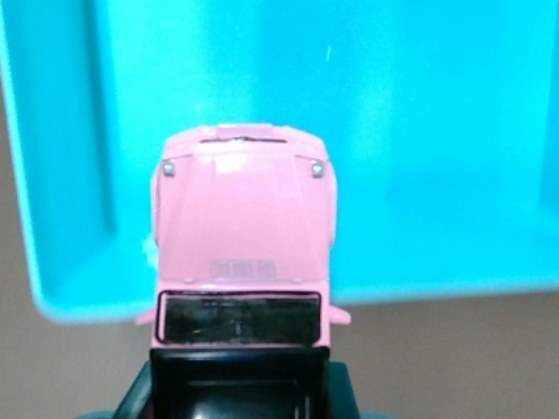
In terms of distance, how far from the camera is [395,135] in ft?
1.090

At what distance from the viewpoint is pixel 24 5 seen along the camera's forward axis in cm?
21.2

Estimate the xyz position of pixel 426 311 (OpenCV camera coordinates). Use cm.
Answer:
(10.6, 7.3, 36.4)

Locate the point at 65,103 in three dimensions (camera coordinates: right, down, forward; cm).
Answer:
(-10.7, -5.3, 25.3)

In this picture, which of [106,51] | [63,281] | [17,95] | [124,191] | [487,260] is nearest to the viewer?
[17,95]

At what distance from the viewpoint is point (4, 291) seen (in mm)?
327

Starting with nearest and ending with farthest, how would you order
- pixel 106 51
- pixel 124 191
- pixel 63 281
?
1. pixel 63 281
2. pixel 106 51
3. pixel 124 191

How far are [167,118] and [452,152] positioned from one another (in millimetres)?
188

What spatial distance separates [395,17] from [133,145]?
18.2 centimetres

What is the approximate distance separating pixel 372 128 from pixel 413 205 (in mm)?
60

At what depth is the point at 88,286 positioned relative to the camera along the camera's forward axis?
0.251 metres

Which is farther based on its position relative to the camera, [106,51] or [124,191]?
[124,191]

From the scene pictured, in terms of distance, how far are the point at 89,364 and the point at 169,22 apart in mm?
231

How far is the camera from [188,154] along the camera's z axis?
0.459ft

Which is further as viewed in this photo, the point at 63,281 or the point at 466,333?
the point at 466,333

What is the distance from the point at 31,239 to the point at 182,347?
4.87 inches

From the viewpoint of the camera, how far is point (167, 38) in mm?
303

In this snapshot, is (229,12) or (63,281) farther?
(229,12)

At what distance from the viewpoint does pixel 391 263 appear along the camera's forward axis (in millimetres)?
277

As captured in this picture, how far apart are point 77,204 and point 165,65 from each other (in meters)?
0.101

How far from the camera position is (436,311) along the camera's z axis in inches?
14.37

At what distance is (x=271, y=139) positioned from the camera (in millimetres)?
141

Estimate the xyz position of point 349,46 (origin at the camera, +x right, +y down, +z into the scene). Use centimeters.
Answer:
(4.4, -10.3, 31.6)
